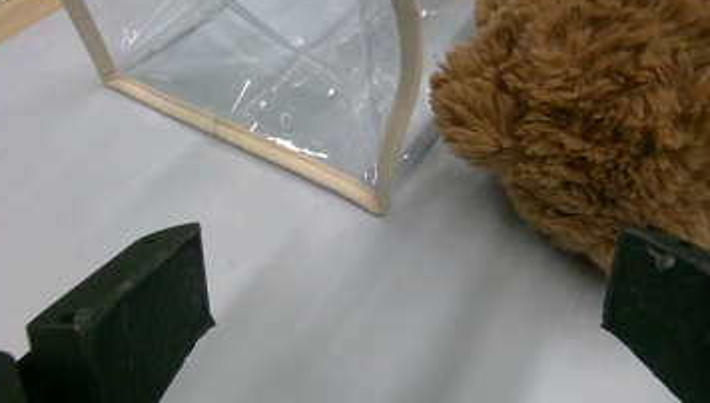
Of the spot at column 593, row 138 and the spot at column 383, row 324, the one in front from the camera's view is the spot at column 593, row 138.
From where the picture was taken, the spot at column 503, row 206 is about 0.23 m away.
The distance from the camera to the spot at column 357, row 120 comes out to 0.26 m.
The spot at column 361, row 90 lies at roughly 0.28 m from the camera.
